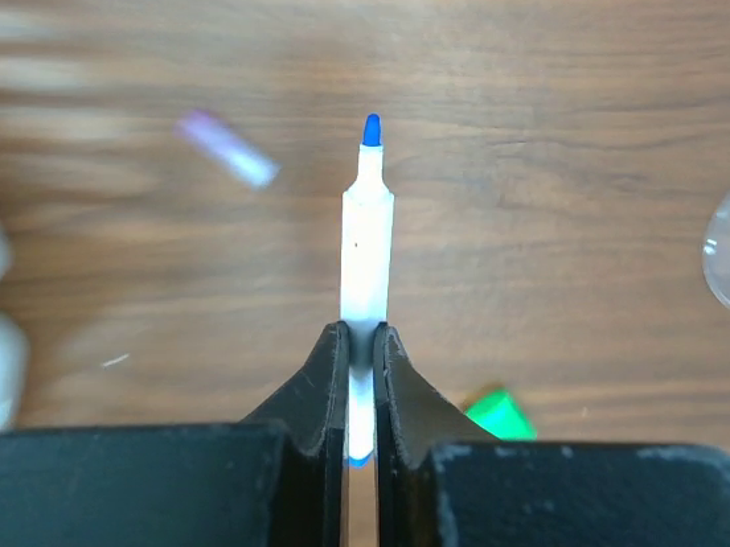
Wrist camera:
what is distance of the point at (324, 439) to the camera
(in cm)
The distance from the camera to the point at (324, 439) is 7.0 centimeters.

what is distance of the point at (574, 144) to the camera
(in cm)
The distance from the camera to the point at (574, 144) is 22.9 centimeters.

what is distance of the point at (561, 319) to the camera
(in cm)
The distance from the camera to the point at (561, 319) is 25.9 centimeters.

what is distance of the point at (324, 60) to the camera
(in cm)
The distance from the camera to the point at (324, 60) is 21.2 centimeters.

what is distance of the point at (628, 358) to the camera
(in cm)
The distance from the camera to the point at (628, 358) is 27.0 centimeters.

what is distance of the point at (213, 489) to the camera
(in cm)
The distance from the camera to the point at (213, 489) is 3.2 centimeters.

